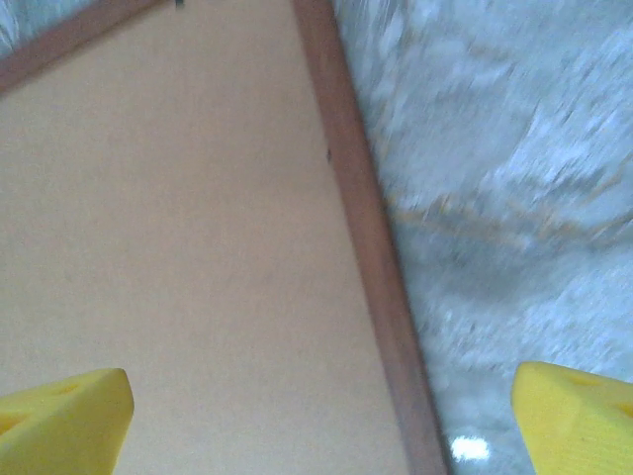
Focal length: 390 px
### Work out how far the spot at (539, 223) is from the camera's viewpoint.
~149 mm.

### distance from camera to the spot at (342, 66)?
~171 mm.

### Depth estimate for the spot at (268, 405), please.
~192 mm.

